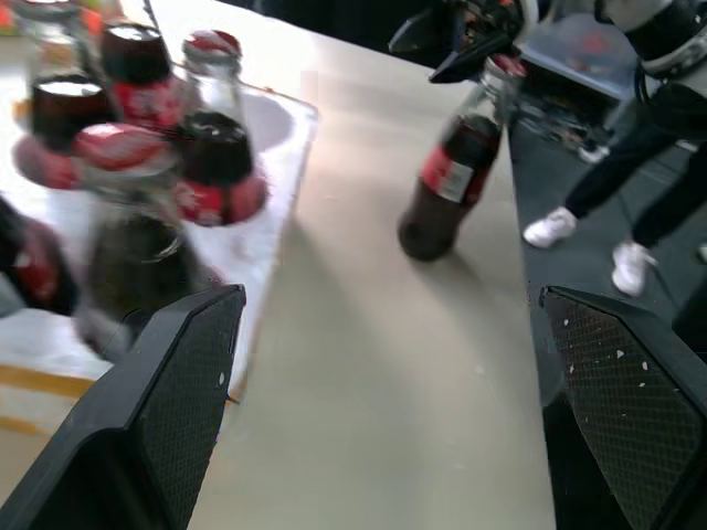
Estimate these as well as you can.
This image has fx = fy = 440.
Farther one, the surface at (x=98, y=222) or the surface at (x=463, y=186)? Answer in a sentence. Between the surface at (x=98, y=222) and the surface at (x=463, y=186), the object deeper in the scene is the surface at (x=463, y=186).
Please tell me the depth of the surface at (x=523, y=313) as seen from the camera. Answer in a sentence. As far as I can tell, the surface at (x=523, y=313) is 38.7 cm from the camera.
The surface at (x=228, y=140) to the surface at (x=523, y=313), how far? Answer in a sentence. The real-world distance between the surface at (x=228, y=140) and the surface at (x=523, y=313) is approximately 29.0 cm.
Is the surface at (x=186, y=349) or the surface at (x=282, y=137) the nearer one? Answer in a sentence. Weighing the surface at (x=186, y=349) against the surface at (x=282, y=137) for camera distance, the nearer is the surface at (x=186, y=349).
Check whether the distance from the camera to the surface at (x=389, y=314) is below 20 cm. (yes/no) no
